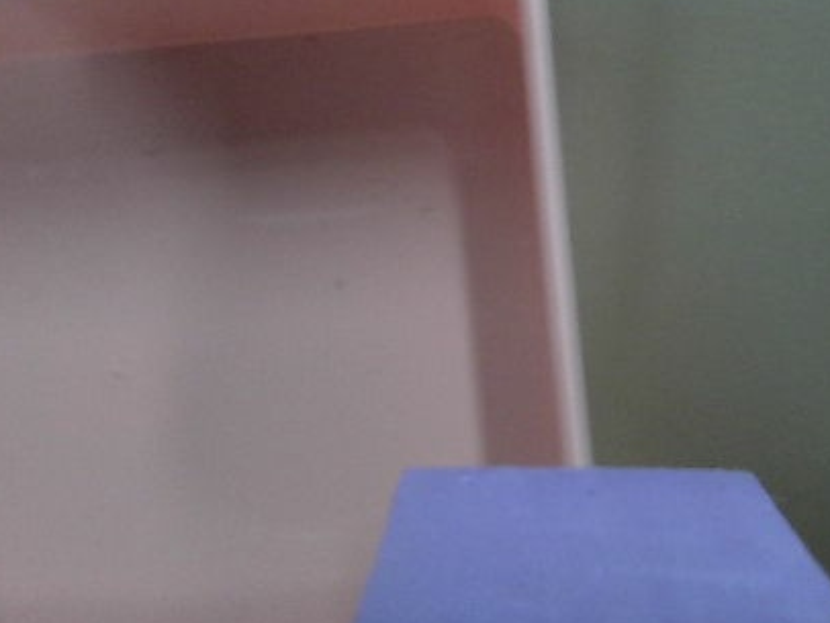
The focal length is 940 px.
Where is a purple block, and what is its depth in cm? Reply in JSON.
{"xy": [508, 564], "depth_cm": 11.5}
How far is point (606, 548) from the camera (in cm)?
12.1
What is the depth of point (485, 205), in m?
0.316
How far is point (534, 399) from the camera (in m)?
0.318
